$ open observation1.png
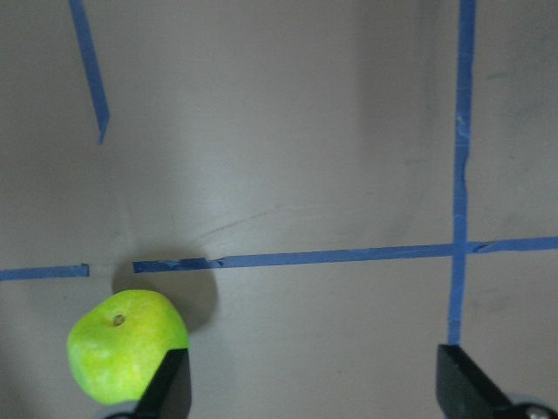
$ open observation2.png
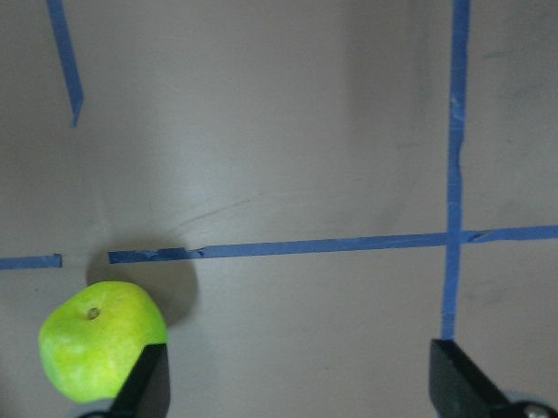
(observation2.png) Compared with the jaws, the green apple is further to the left in the image.
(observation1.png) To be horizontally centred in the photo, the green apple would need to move right.
